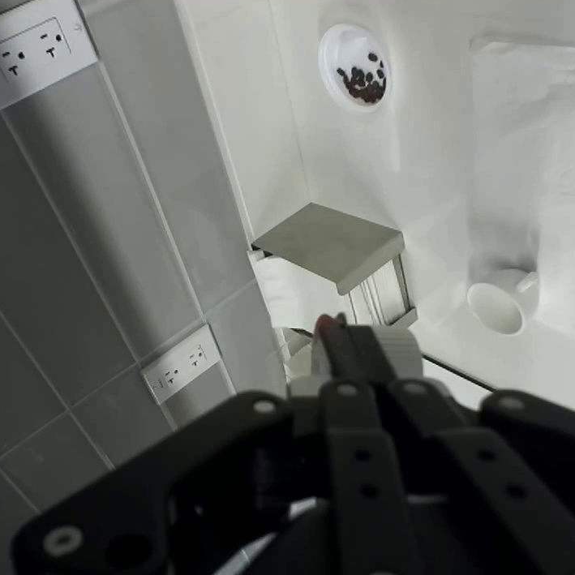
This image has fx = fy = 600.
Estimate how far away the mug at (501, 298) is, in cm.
61.9
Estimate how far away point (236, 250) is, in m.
0.795
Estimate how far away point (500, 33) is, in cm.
46.3
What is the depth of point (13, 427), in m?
0.701
